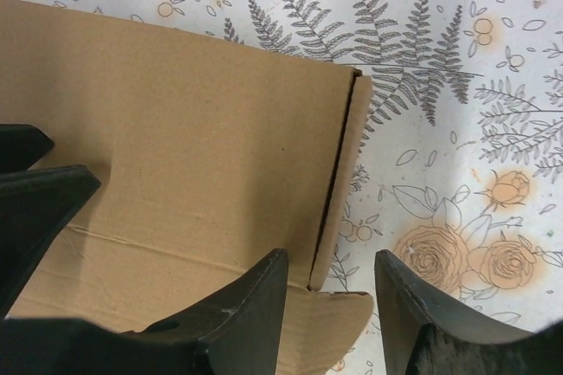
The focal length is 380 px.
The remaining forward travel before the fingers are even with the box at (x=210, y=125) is 2in.
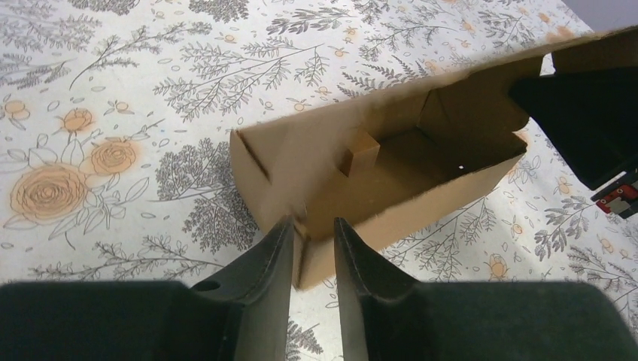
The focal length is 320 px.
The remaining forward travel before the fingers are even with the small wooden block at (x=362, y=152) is 3in.
